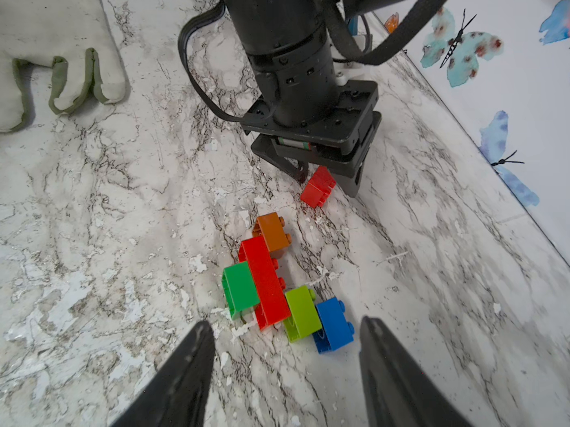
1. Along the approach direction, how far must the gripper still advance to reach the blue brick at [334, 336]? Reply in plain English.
Along where the gripper points, the separation between its tips and the blue brick at [334, 336] is 0.072 m.
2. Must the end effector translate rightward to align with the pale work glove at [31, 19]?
no
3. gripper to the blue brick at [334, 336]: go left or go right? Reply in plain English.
To line up with the blue brick at [334, 336], the gripper must shift right.
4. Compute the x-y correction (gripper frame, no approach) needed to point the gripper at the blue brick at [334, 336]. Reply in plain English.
To center the blue brick at [334, 336] on the tool axis, the gripper moves 0.039 m right and 0.100 m down.
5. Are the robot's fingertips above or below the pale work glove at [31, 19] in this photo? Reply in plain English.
In the photo, the robot's fingertips are below the pale work glove at [31, 19].
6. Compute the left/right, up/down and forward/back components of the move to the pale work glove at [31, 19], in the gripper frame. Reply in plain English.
The fingertips will meet the pale work glove at [31, 19] after a gripper-frame move of 0.304 m left, 0.104 m up and 0.309 m forward.
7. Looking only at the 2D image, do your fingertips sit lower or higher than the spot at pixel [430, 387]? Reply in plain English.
The fingertips are higher in the 2D image.
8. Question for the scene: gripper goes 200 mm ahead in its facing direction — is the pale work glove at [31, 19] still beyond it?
yes
